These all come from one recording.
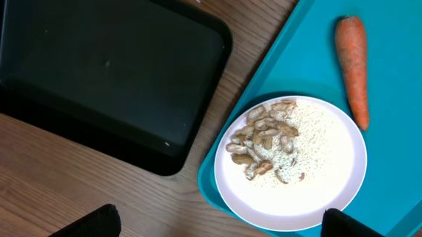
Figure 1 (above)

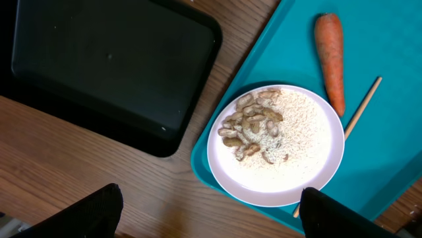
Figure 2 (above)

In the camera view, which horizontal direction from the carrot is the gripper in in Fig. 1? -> left
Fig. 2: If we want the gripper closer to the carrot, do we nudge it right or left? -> right
